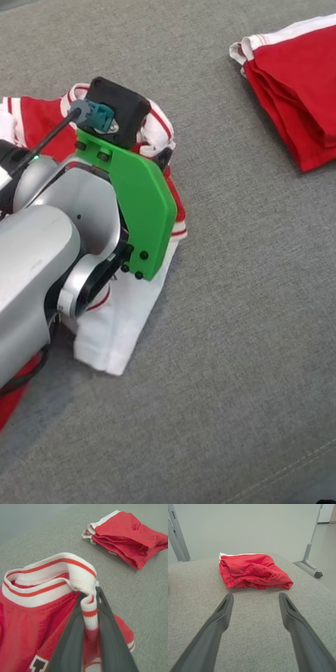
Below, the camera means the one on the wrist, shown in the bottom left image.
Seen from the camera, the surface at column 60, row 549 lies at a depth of 18.2 cm.
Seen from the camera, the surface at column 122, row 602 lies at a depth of 16.4 cm.
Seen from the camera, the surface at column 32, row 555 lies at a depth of 17.2 cm.
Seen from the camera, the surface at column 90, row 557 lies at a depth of 18.6 cm.
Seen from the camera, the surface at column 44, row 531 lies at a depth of 19.6 cm.
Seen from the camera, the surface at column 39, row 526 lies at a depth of 20.2 cm.
